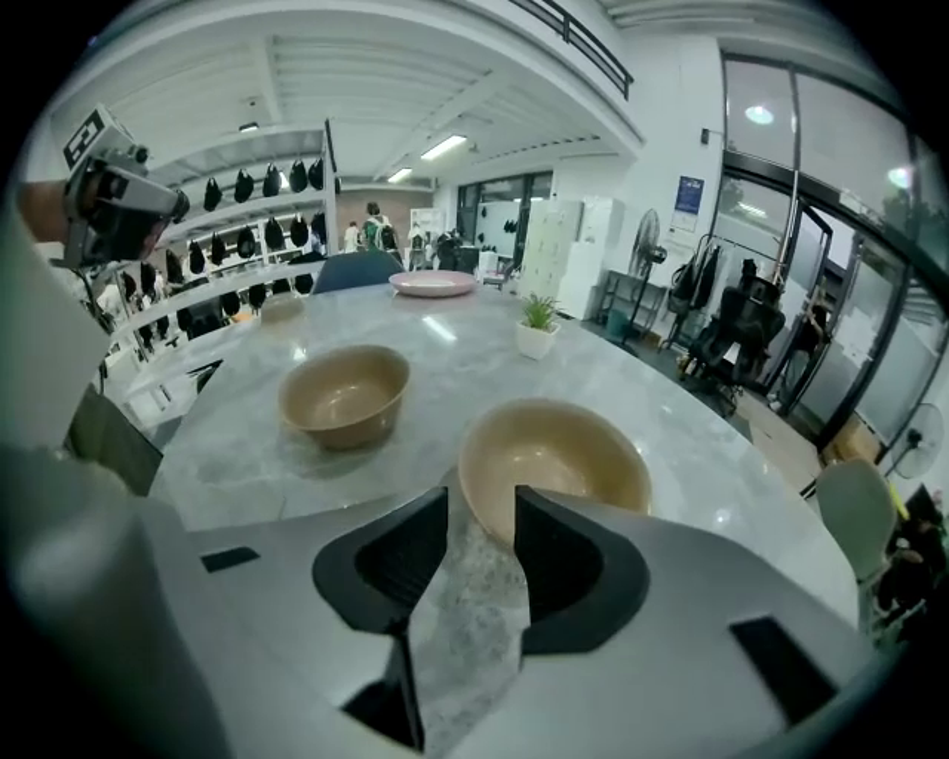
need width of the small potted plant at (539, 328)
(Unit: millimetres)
About 54 mm, judging by the image.
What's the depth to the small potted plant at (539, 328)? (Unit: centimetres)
30 cm.
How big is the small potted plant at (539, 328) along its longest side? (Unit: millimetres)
Best guess, 83 mm.
